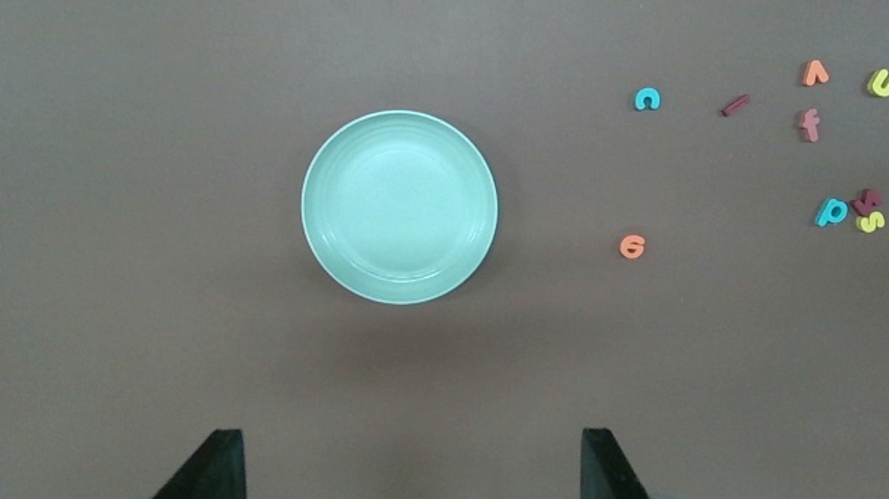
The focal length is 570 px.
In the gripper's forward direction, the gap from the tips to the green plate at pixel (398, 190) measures 17.0 inches.
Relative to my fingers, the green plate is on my left.
